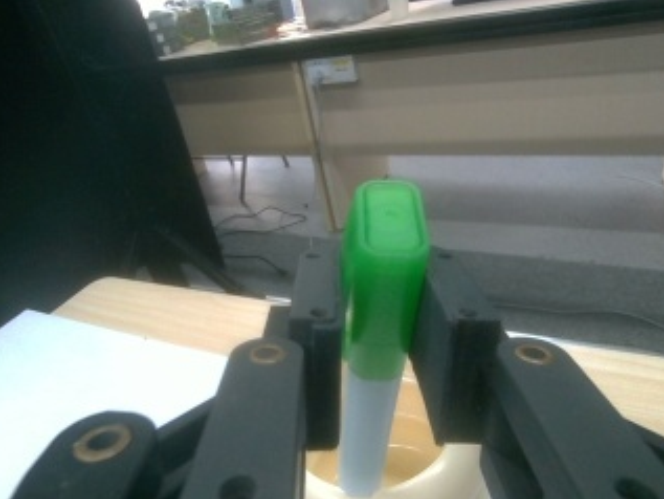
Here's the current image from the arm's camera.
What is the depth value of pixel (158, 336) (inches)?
Roughly 18.3 in from the viewpoint.
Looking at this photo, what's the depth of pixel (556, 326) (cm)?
Pixel (556, 326) sits about 134.7 cm away.
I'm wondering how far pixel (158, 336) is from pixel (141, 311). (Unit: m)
0.059 m
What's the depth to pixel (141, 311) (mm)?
Approximately 508 mm.
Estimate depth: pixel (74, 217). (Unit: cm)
118.6 cm from the camera.
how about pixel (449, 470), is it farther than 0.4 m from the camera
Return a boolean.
False
